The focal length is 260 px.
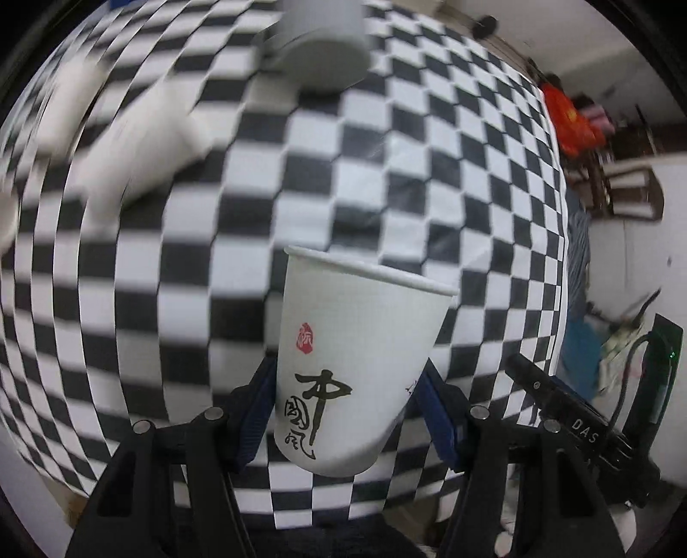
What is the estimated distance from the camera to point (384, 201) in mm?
230

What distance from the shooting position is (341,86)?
7.55 inches

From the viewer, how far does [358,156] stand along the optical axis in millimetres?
220

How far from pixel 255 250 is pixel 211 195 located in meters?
0.062

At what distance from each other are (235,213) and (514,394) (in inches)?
16.41

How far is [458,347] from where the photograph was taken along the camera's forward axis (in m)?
0.266

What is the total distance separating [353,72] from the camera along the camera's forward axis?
17.0 cm

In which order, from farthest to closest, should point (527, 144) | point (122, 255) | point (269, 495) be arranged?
point (527, 144), point (269, 495), point (122, 255)

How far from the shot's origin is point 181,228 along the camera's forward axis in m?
0.181

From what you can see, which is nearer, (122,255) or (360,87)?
(122,255)

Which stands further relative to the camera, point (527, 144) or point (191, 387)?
point (527, 144)

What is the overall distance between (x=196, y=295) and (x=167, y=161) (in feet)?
0.353

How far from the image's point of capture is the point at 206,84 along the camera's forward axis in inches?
6.70

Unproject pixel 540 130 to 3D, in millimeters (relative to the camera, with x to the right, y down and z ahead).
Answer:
(356, -293, 311)

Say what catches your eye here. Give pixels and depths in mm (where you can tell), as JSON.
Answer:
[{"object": "black-and-white checkered table", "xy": [387, 172], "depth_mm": 229}, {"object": "grey cylinder", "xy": [322, 47]}, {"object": "white paper cup", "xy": [357, 365]}]

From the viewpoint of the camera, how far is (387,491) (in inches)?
10.04

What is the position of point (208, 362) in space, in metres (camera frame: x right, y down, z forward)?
(-0.113, 0.060, 0.193)

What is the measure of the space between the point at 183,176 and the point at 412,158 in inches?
8.48
